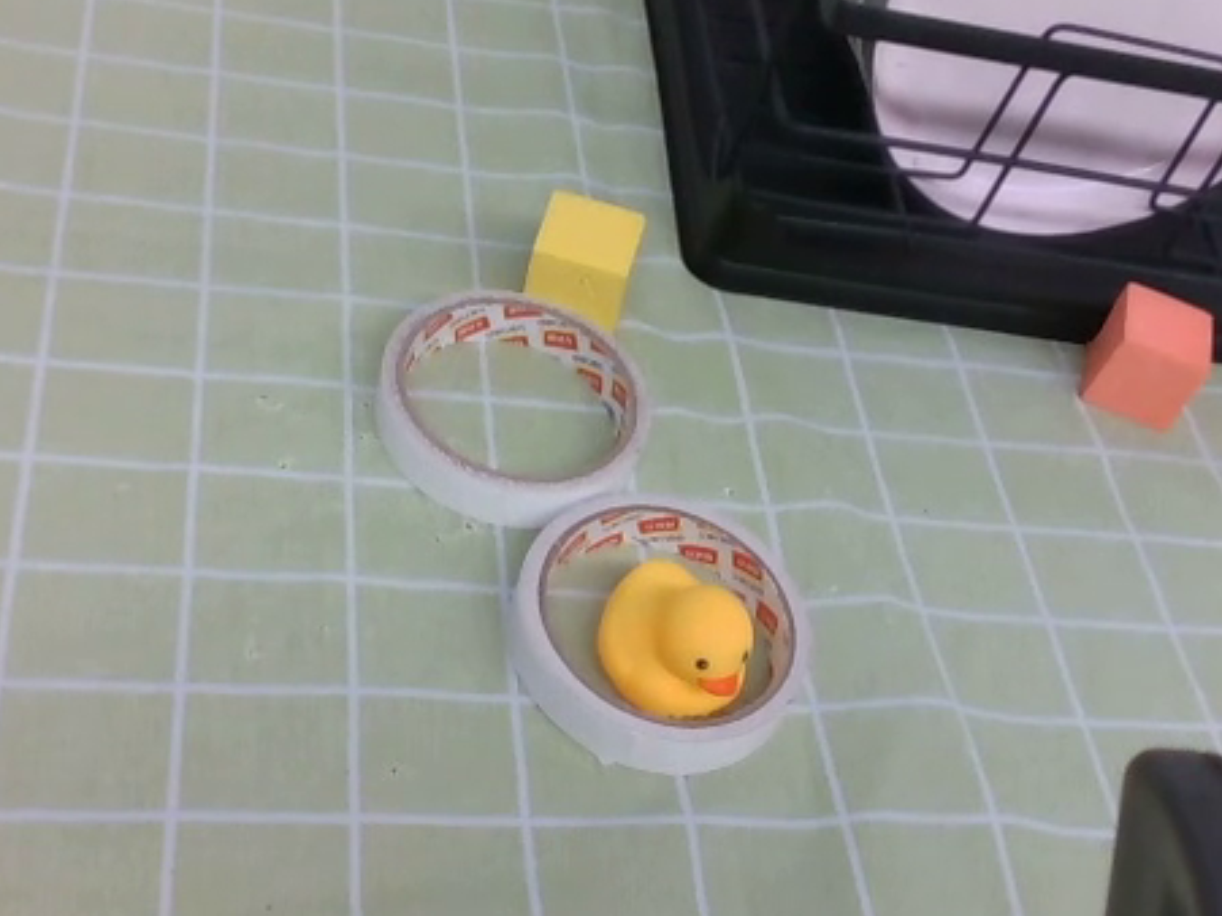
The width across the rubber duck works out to 4.8 centimeters.
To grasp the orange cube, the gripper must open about 4.2 centimeters.
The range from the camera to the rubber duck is 48.2 centimeters.
